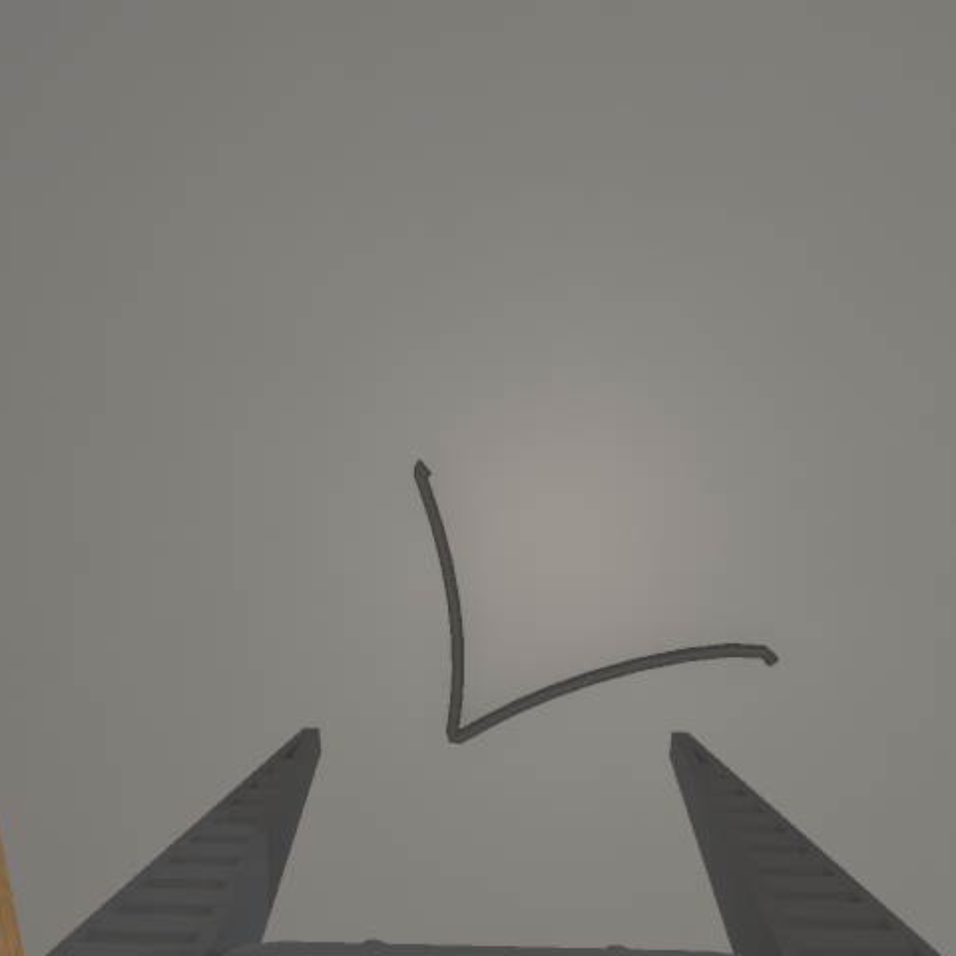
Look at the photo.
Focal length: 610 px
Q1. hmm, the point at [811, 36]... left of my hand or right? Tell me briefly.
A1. Measured against the claw, the point at [811, 36] lies right.

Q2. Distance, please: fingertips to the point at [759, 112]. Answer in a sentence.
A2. Measured from the fingertips, the point at [759, 112] is 25.8 centimeters away.

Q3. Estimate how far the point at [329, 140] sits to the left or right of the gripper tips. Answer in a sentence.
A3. The horizontal offset in the image from the tool tip to the point at [329, 140] is 7.4 centimeters to the left.

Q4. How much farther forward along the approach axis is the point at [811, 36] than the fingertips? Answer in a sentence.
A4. Measured along the approach axis, the fingertips are short of the point at [811, 36] by 15.8 centimeters.

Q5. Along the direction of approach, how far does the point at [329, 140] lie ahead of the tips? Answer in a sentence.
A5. Depth-wise, along the approach, the point at [329, 140] lies in front of the fingers by 16.8 centimeters.

